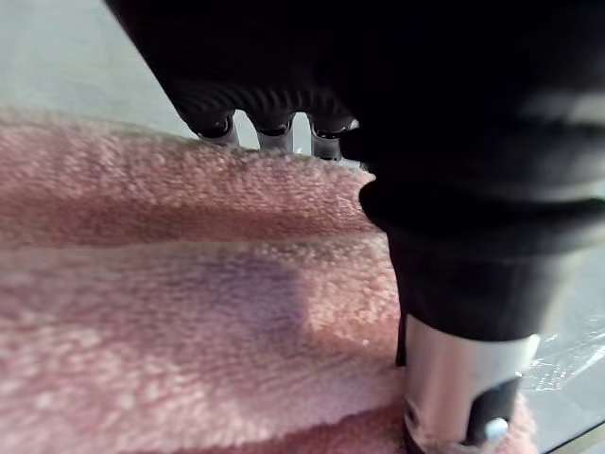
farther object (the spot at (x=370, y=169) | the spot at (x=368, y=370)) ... the spot at (x=368, y=370)
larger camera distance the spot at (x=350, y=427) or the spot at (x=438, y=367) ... the spot at (x=350, y=427)
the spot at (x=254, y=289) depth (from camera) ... 4.3 inches
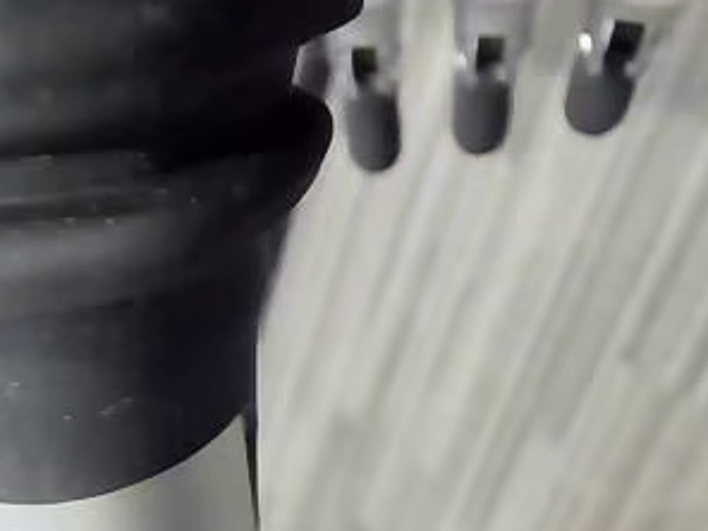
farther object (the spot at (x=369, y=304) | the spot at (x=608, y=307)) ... the spot at (x=369, y=304)
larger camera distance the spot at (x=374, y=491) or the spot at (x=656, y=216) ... the spot at (x=374, y=491)
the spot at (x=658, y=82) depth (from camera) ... 18.6 inches
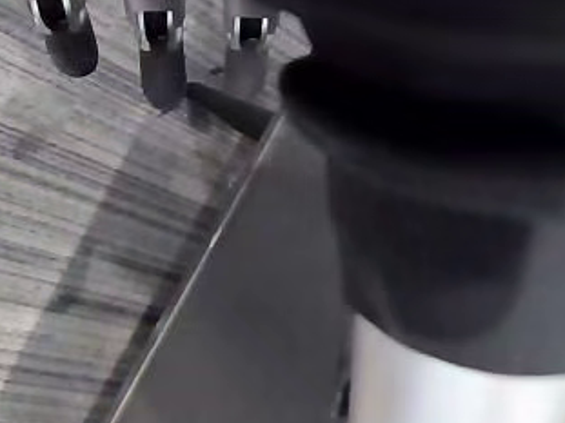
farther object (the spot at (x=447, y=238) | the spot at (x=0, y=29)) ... the spot at (x=0, y=29)
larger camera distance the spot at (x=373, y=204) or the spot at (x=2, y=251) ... the spot at (x=2, y=251)
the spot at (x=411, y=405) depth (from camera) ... 3.1 inches
